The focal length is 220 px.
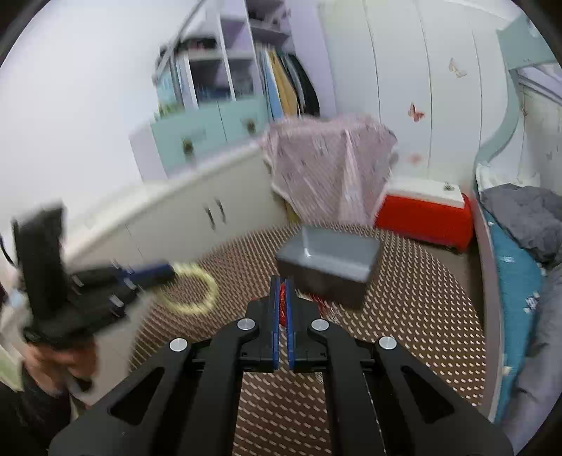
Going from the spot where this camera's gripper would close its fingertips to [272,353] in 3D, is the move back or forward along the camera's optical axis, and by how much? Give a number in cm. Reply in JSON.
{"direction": "back", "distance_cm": 6.2}

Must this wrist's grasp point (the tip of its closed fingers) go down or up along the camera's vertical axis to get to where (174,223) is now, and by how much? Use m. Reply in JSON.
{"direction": "up", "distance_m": 0.058}

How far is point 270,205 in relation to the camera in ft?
4.128

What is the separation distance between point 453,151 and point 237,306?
165.2 cm

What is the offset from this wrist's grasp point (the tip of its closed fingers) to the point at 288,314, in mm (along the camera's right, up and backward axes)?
(3, -1, 40)

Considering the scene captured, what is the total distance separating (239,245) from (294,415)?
1.203 ft

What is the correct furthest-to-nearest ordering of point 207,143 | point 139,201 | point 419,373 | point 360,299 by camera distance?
point 207,143 → point 139,201 → point 360,299 → point 419,373

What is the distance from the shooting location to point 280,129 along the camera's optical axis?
1125 mm

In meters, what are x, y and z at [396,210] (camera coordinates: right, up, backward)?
(0.767, 0.119, -1.286)

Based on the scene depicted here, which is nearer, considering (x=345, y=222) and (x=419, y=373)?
(x=419, y=373)

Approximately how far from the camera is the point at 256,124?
1.148 m

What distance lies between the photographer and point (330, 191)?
105.9 centimetres

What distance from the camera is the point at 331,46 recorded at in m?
1.159

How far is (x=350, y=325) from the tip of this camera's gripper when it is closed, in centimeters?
19.7

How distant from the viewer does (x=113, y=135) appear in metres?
0.841

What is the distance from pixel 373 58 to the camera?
1066 mm

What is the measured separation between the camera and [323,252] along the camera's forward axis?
38.2cm

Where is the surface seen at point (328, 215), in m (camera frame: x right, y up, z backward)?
(0.256, 0.068, -1.129)

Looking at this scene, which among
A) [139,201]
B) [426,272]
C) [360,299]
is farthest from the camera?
[139,201]

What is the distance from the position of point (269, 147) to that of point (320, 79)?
795 mm

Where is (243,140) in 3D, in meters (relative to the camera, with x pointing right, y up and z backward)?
(-0.199, 0.482, -1.112)

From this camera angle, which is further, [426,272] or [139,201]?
[139,201]

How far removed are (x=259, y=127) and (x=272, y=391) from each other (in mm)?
1251

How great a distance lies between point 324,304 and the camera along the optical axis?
1.013ft

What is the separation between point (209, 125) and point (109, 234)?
26.25 inches

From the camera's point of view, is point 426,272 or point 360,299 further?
point 426,272

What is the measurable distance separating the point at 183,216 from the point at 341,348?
87.3 centimetres
